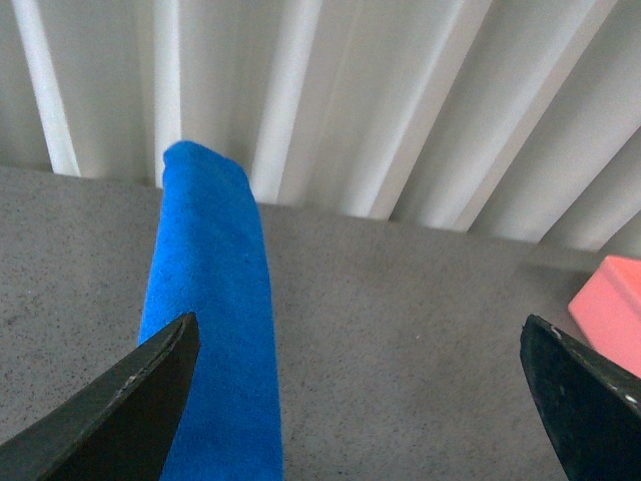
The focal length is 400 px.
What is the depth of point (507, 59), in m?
0.531
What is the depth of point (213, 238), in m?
0.330
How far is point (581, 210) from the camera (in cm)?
73.4
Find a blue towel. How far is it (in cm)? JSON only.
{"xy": [210, 273], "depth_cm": 30.3}
